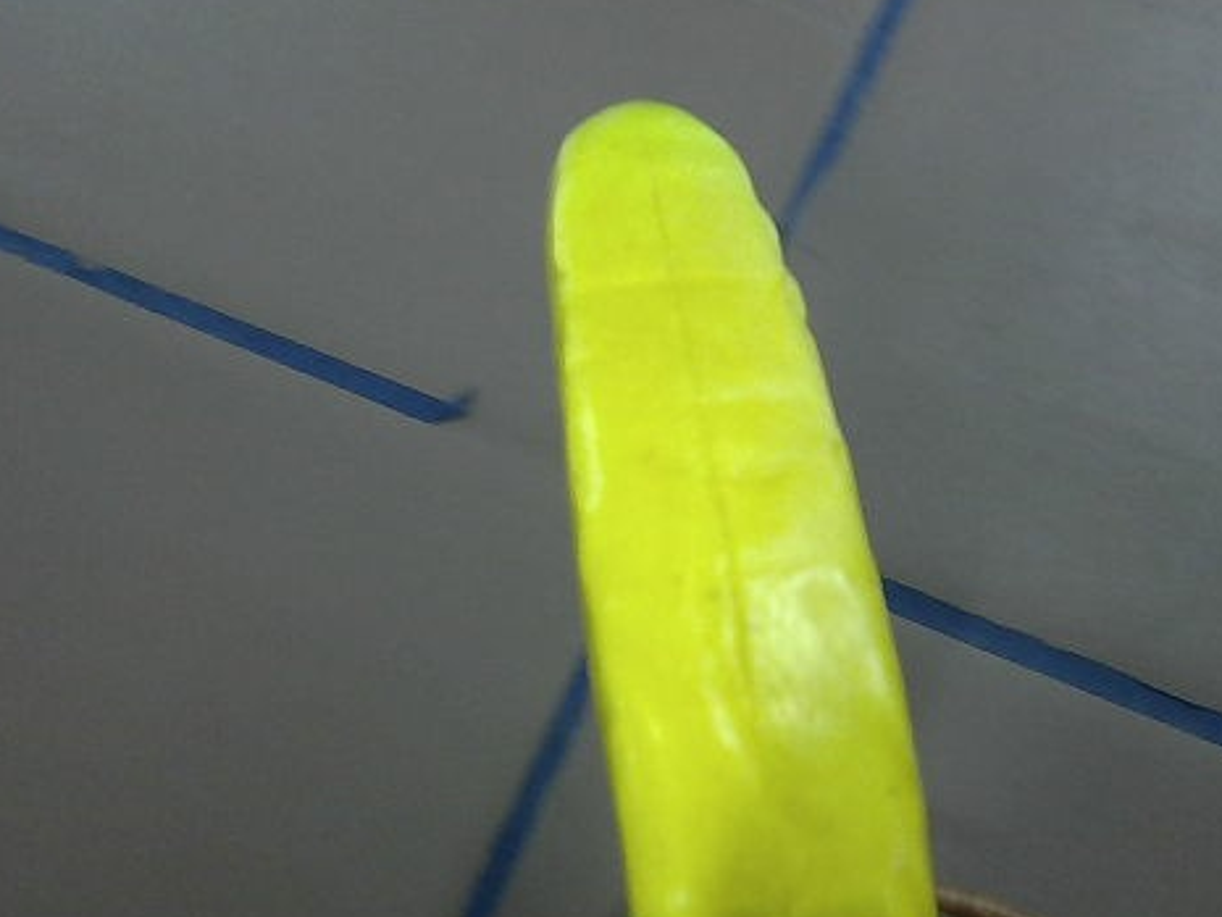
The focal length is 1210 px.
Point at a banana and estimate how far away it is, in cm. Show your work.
Position in the image: (752, 710)
Endpoints: (587, 623), (875, 577)
Apparent span = √((875 - 587)² + (623 - 577)²) = 292 px
Actual span ≈ 3.2 cm
Depth = focal length · actual span / apparent span = 1210 · 3.2 / 292 = 13.3 cm
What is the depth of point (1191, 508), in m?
0.392
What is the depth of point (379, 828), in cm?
40.3
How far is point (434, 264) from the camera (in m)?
0.468
